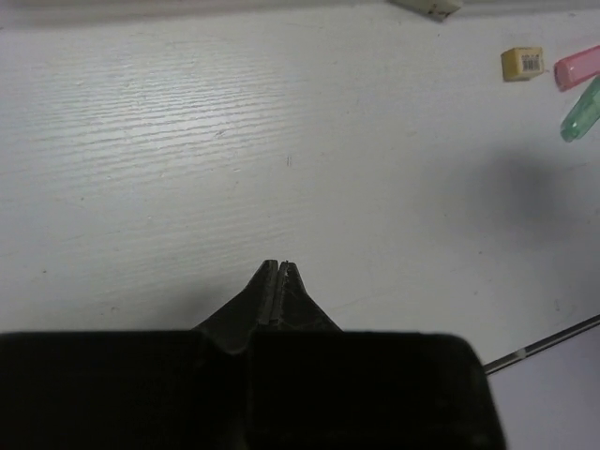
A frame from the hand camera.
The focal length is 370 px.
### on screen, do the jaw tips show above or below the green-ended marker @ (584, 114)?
below

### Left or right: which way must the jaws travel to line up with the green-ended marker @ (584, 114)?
right

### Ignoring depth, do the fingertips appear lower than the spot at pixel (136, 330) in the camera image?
no

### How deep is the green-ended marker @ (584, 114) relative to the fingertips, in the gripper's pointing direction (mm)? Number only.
215

